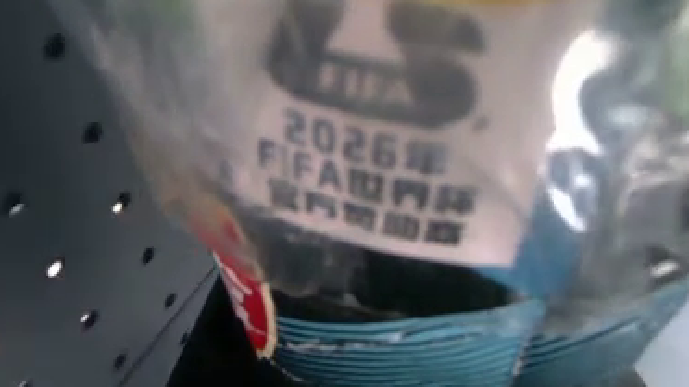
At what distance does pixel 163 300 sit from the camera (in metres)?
0.202

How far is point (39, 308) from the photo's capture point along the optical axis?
0.150 metres

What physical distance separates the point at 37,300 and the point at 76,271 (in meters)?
0.012

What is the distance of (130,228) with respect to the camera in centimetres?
17.3

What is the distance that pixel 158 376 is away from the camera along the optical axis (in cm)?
21.5

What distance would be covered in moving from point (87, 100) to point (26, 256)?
0.128ft

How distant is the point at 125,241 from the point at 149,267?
0.018 m

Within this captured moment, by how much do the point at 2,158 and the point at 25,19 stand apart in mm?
29

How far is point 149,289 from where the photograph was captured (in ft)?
0.628

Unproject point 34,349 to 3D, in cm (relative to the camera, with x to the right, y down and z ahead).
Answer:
(-7.9, 4.0, 15.3)

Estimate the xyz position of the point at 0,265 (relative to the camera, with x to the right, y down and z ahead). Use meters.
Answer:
(-0.077, 0.016, 0.134)

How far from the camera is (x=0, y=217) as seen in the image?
0.129 meters

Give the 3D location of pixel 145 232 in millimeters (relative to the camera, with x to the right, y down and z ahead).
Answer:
(-59, 12, 180)

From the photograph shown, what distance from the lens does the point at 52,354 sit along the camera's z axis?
0.526 ft

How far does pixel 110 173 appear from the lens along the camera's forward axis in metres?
0.156

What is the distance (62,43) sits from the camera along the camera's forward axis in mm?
128
